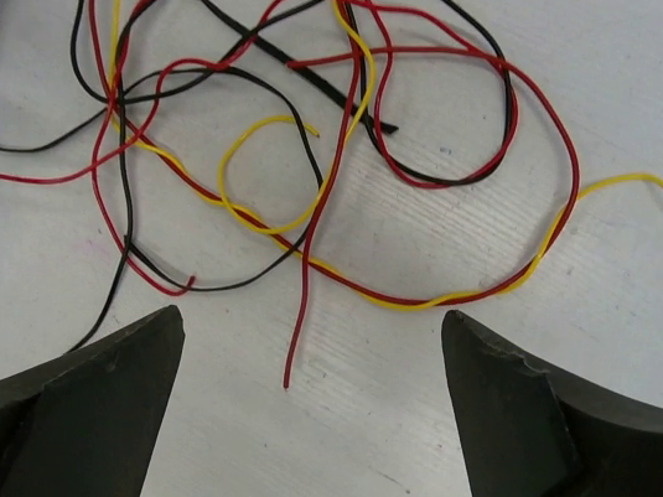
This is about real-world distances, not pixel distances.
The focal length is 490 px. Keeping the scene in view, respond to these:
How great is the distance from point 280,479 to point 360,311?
0.382 feet

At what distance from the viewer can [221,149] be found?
0.957 feet

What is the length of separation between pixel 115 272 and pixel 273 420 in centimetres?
13.5

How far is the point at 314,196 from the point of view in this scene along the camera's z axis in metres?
0.285

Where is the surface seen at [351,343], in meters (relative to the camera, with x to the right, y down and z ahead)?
(0.012, 0.056, 0.285)

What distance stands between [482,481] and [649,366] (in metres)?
0.206

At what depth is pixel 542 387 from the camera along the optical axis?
87 millimetres

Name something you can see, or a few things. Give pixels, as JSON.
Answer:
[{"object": "yellow wire", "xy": [641, 179]}, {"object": "red wire", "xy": [301, 321]}]

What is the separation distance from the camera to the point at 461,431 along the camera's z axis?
0.417 feet

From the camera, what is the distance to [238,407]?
0.972 feet

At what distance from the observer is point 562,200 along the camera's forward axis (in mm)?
265

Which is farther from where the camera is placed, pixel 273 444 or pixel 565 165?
pixel 273 444

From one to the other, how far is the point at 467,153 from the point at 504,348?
0.182 metres

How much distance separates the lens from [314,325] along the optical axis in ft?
0.943

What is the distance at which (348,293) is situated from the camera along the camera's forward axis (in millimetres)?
284

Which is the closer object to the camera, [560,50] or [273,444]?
[560,50]

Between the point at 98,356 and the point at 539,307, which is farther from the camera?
the point at 539,307

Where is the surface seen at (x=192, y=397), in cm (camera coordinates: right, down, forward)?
(-8.7, 9.3, 30.0)
